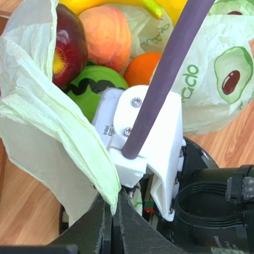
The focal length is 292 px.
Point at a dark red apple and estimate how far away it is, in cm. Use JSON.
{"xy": [70, 44], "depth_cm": 24.9}
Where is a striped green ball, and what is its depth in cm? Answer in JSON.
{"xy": [89, 84], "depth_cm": 27.1}
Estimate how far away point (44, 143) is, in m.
0.144
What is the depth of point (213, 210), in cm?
18.5
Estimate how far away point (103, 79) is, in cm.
27.5
